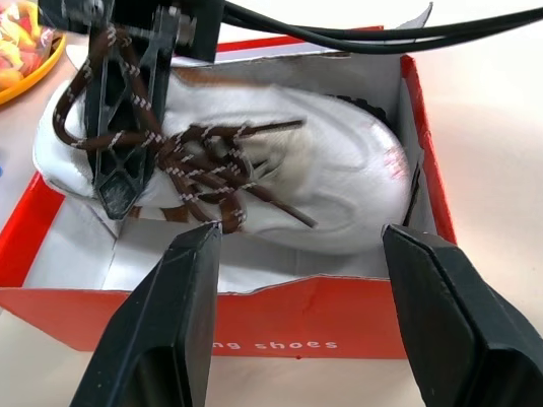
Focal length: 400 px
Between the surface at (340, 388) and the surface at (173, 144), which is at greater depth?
the surface at (340, 388)
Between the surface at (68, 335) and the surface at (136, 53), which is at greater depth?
the surface at (68, 335)
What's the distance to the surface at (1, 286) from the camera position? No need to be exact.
17 cm
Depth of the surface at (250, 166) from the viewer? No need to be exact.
17 cm
